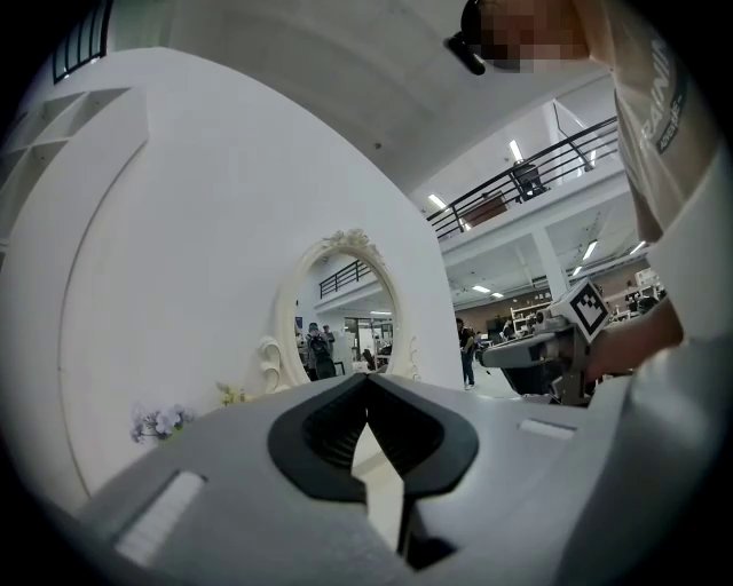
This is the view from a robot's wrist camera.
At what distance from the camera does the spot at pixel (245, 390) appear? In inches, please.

The distance between the lens and the spot at pixel (245, 390) is 14.3 inches.

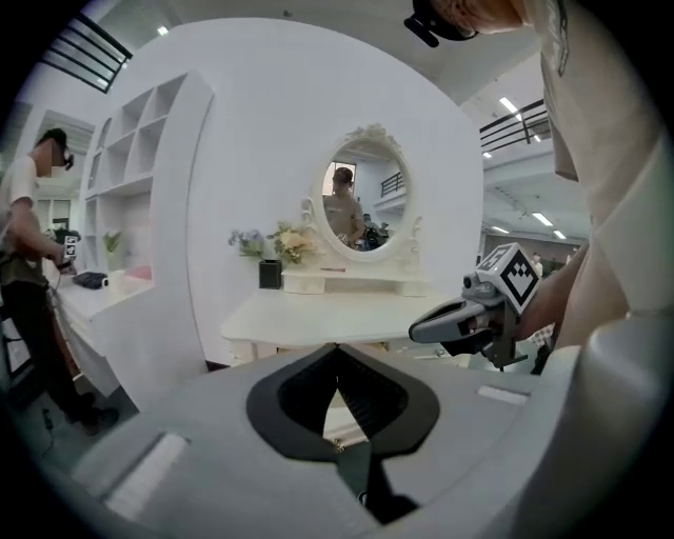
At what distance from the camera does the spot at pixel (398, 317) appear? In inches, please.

The distance between the lens and the spot at pixel (398, 317) is 21.7 inches.

